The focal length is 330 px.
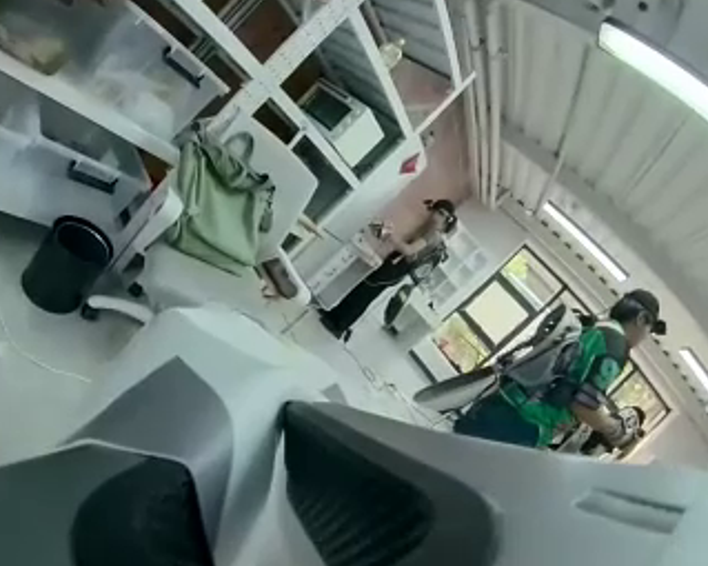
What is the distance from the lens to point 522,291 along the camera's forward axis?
17.259 ft

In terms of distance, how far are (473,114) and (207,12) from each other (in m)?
3.194

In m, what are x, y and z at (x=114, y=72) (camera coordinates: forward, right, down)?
(0.670, -0.650, -0.594)

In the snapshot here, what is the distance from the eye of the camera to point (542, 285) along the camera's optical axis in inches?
203.29

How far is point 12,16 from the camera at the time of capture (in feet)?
1.189

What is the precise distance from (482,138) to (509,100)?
0.501m

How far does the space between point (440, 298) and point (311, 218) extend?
3.647 meters

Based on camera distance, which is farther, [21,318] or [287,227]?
[287,227]

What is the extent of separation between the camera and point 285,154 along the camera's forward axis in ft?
3.925

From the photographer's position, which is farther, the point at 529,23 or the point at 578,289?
the point at 578,289

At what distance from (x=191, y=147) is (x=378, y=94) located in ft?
3.831

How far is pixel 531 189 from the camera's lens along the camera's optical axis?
4450 millimetres

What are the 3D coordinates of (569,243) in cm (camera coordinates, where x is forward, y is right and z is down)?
(471.8, 318.8, -51.7)

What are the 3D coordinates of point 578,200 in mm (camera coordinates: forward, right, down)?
(3274, 2373, -789)

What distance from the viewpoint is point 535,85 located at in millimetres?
2680

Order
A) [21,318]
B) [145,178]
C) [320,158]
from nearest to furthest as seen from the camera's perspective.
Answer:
[21,318], [145,178], [320,158]

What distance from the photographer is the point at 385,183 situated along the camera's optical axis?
211.6 centimetres

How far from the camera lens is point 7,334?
622 mm

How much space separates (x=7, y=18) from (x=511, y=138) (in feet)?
13.898

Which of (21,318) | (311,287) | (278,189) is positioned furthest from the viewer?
(311,287)

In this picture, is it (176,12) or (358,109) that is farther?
(358,109)

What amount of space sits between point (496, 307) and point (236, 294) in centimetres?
513.2

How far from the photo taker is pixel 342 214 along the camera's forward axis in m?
2.048
